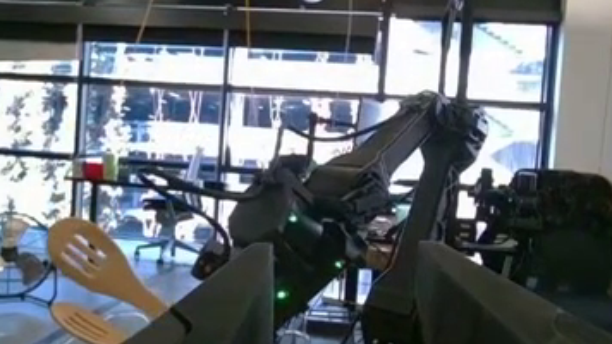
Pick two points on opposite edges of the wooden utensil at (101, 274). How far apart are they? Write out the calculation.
True span ~ 4.7 cm
Endpoints: (88, 288), (122, 254)
Span in the image = sqrt((122 - 88)**2 + (288 - 254)**2) = 48 px
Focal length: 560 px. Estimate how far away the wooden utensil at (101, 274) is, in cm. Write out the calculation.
Depth = focal length * true span / span in the image = 560 * 4.7 / 48 = 54.8 cm
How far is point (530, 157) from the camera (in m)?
4.478
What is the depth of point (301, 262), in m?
0.512
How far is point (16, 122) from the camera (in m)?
4.873
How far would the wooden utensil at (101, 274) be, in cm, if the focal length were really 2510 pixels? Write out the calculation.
Depth = focal length * true span / span in the image = 2510 * 4.7 / 48 = 245.8 cm
